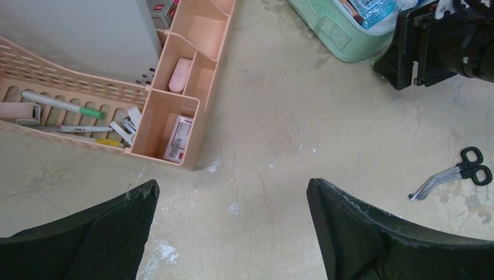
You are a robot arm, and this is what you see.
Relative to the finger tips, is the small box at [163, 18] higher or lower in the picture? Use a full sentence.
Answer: The small box at [163, 18] is higher in the picture.
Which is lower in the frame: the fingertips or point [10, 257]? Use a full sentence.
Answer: Point [10, 257] is lower in the frame.
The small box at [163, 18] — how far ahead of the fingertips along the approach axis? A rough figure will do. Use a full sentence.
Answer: The remaining forward travel before the fingers are even with the small box at [163, 18] is 26 cm.
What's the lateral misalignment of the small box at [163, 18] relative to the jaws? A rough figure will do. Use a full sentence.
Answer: The left/right gap between the gripper fingers and the small box at [163, 18] measures 11 cm to the left.
